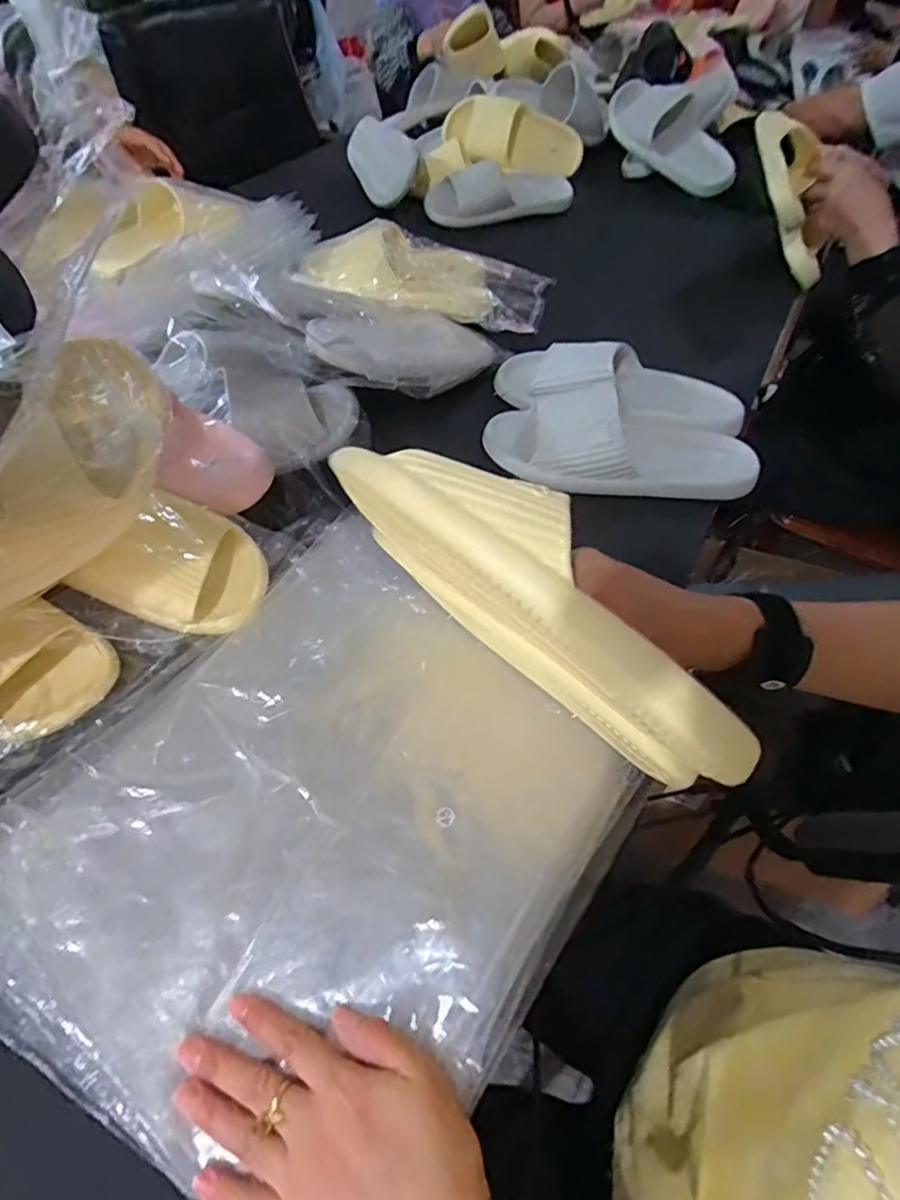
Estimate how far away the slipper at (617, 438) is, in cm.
59.7
